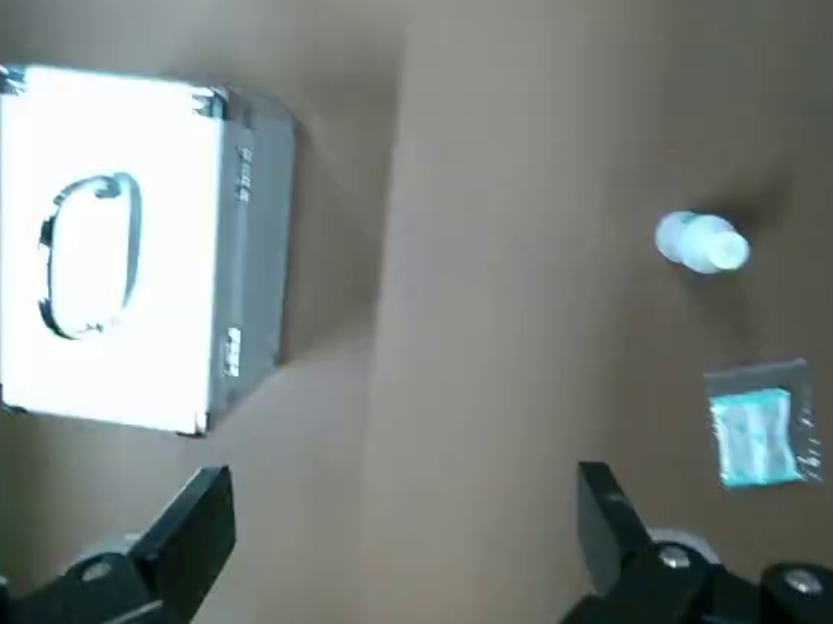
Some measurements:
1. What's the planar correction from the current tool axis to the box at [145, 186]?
19.2 centimeters to the left, 7.9 centimeters up
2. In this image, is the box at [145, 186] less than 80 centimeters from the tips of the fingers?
Yes
